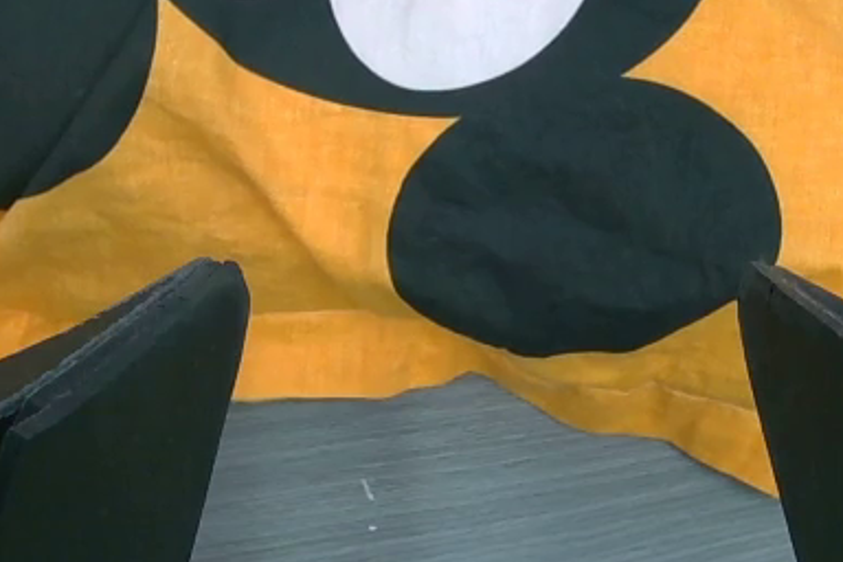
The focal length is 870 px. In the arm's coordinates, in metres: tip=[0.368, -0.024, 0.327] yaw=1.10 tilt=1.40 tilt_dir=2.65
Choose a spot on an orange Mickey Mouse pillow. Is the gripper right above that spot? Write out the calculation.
Orange Mickey Mouse pillow: pixel (499, 53)
Where the gripper would land: (414, 528)
Error right in the picture ~ 0.021 m
Error up in the picture ~ 0.160 m
Picture right, in the arm's axes = (cos(yaw), sin(yaw)) = (cos(1.10), sin(1.10)) = (0.454, 0.891)
Picture up, in the arm's axes = (-sin(yaw), cos(yaw)) = (-0.891, 0.454)
Move = error right * picture right + error up * picture up = 0.021 * (0.454, 0.891) + 0.160 * (-0.891, 0.454) = (-0.133, 0.091) m
Goal = tip + move = (0.368, -0.024) + (-0.133, 0.091) = (0.235, 0.067) m
Length of the move = sqrt((-0.133)**2 + 0.091**2) = 0.161 m
Lined up (within 0.02 m)? 0.161 >= 0.02, so no
